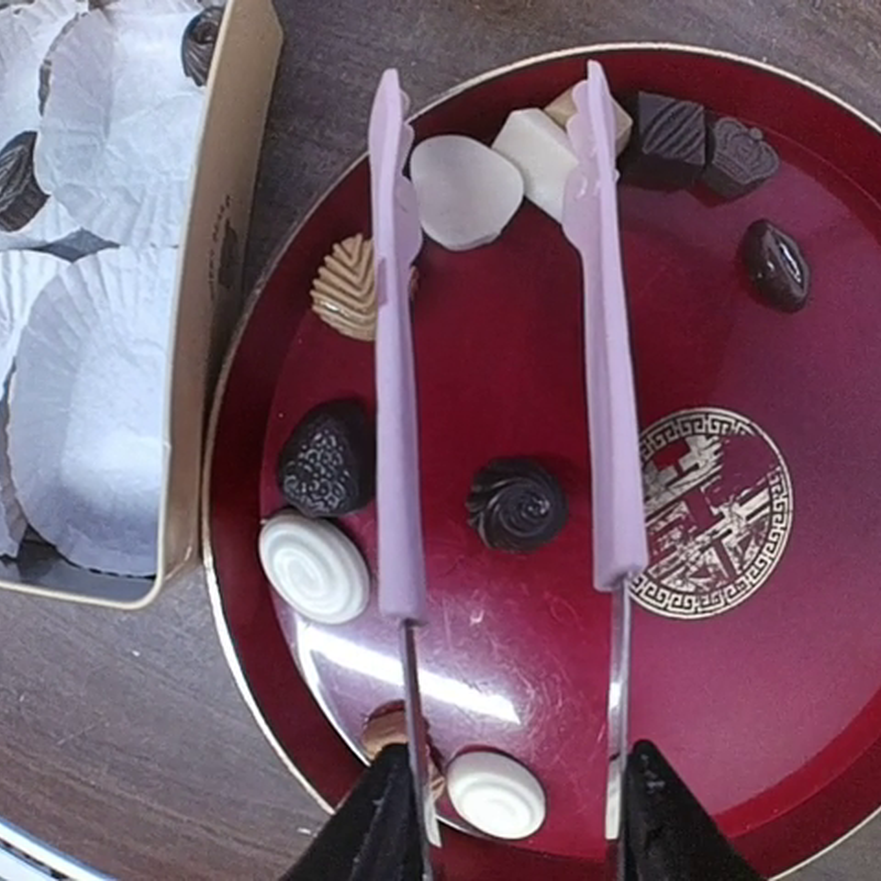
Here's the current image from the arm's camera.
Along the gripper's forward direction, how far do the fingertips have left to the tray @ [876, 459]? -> The tray @ [876, 459]: 12.4 cm.
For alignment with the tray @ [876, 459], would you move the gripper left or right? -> Hmm, right.
